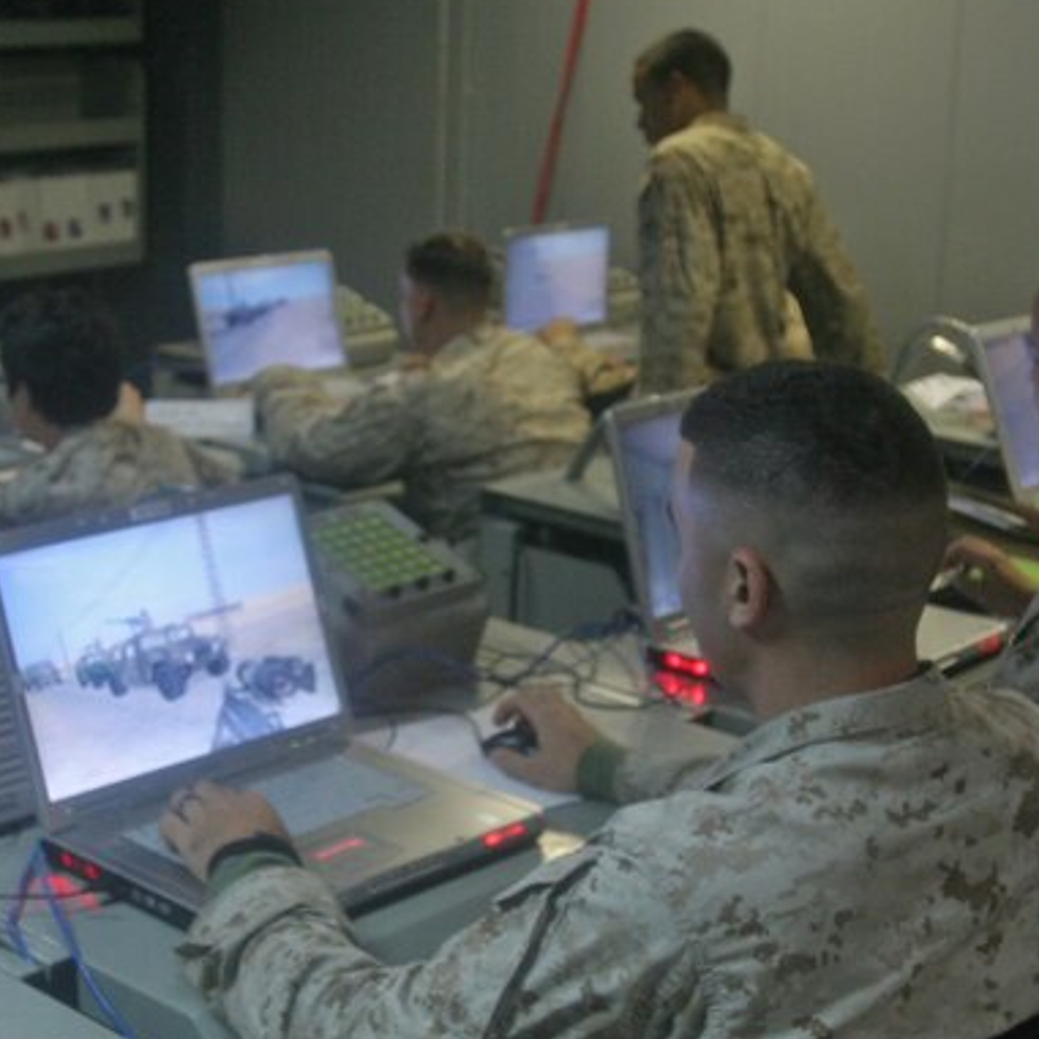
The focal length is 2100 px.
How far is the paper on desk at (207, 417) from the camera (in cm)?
480.9
